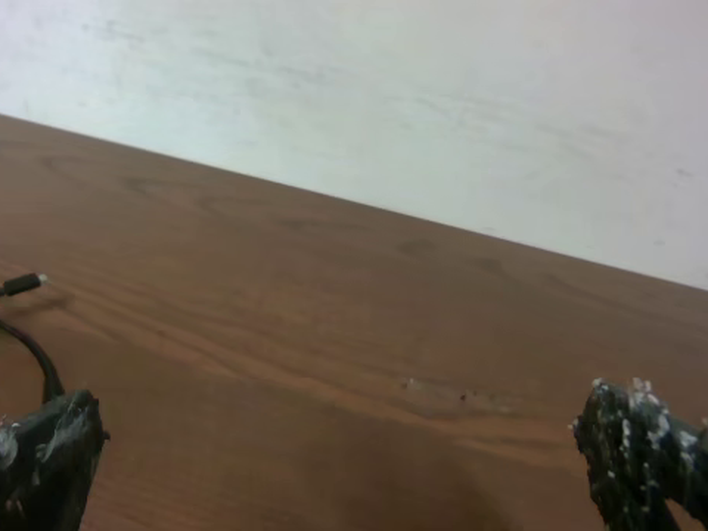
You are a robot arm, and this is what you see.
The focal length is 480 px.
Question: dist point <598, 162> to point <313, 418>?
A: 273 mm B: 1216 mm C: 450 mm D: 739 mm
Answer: C

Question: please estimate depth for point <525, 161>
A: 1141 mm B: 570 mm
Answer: B

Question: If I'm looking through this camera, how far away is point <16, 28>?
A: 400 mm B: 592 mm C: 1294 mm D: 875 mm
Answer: B

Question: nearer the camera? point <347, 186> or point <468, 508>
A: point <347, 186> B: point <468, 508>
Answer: B

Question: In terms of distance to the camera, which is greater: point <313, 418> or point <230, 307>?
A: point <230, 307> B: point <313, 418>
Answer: A

